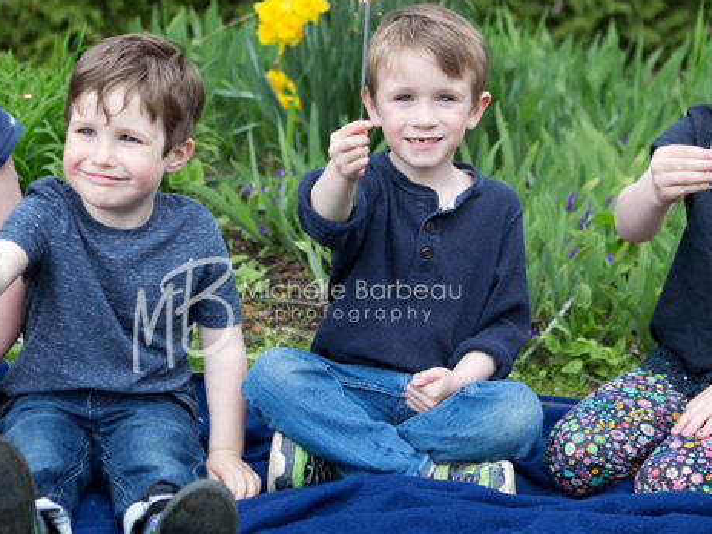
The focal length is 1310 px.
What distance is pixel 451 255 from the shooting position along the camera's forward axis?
8.71 ft

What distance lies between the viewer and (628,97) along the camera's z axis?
435cm

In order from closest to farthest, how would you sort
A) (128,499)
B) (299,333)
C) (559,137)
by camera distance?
(128,499) → (299,333) → (559,137)

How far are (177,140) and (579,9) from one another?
3.70 metres

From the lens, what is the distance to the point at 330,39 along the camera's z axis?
3785 mm

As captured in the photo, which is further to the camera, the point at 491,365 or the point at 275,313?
the point at 275,313

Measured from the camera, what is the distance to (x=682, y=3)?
614 centimetres

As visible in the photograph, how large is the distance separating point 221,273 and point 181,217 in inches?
5.3

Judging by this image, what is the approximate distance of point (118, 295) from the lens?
2.47m

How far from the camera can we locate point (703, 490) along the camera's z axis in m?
2.55

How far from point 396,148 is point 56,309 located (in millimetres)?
746

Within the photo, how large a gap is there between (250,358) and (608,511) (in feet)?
3.69

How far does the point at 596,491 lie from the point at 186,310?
91 centimetres

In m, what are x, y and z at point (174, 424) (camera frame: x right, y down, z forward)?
(-0.34, 0.30, 2.46)

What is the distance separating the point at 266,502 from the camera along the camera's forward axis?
7.93 feet

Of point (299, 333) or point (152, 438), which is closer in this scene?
point (152, 438)

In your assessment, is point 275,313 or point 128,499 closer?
point 128,499

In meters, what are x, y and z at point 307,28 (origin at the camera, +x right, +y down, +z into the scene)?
(-0.14, -0.70, 3.81)

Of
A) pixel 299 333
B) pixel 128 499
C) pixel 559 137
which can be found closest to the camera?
pixel 128 499

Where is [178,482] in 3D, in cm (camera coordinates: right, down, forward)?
(-31, 38, 230)

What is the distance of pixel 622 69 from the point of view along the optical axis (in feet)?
15.3

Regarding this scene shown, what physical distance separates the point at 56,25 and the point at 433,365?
3223mm

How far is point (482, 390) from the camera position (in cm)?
258
